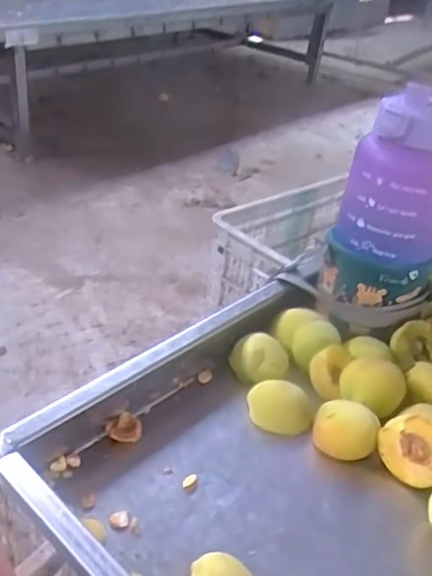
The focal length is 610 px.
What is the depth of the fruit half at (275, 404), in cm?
60.4
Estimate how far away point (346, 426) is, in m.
0.562
